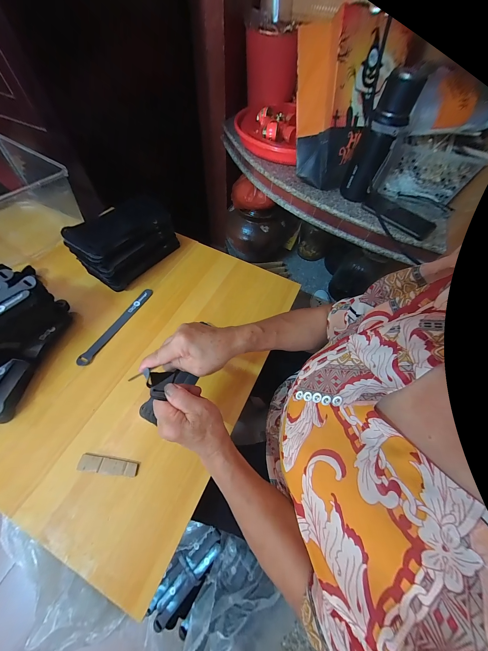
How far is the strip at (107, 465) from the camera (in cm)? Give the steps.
Edge pixels: (78, 461), (138, 470)
Real size ≈ 9.0 cm
Size in pixels = √((138 − 78)² + (470 − 461)²) = 61 px
Focal length ≈ 220 px
Depth = focal length × real size / size in pixels = 220 × 9.0 / 61 = 32.5 cm
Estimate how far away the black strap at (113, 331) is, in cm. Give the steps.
Edge pixels: (152, 290), (78, 365)
Real size ≈ 21.5 cm
Size in pixels = √((152 − 78)² + (365 − 290)²) = 105 px
Depth = focal length × real size / size in pixels = 220 × 21.5 / 105 = 45.0 cm
